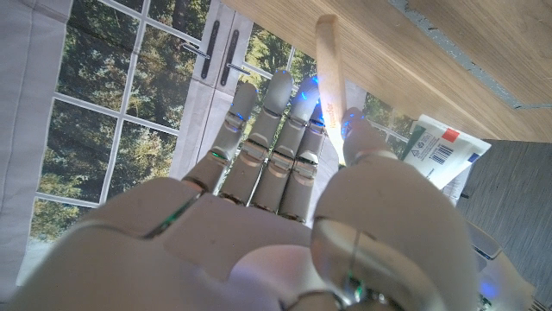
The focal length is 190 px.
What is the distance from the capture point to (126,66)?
0.415 meters

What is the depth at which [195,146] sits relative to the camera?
1.570ft

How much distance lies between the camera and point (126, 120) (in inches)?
16.95

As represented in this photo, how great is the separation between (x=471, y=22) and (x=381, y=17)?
11.9 centimetres

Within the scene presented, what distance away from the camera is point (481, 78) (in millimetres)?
366

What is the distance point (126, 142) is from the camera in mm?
438

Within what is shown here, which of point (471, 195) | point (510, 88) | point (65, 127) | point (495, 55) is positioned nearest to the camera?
point (495, 55)

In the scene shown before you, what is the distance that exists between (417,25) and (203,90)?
43.3cm

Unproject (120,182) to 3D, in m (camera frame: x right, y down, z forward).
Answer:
(-0.368, 0.043, 0.447)

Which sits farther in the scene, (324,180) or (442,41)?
(324,180)

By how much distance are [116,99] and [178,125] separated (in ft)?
0.424

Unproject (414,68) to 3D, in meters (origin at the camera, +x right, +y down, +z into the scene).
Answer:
(0.287, -0.184, 0.411)

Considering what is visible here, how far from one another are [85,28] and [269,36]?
0.379 metres

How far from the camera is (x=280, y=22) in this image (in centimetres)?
43.0

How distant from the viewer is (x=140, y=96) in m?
0.431

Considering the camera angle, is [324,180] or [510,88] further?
[324,180]

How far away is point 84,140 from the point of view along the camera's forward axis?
417 millimetres
